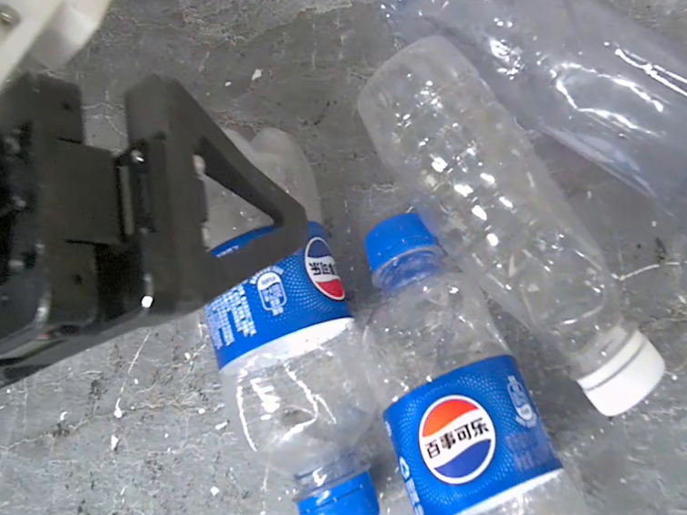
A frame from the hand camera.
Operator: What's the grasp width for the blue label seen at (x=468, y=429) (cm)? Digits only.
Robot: 5.2
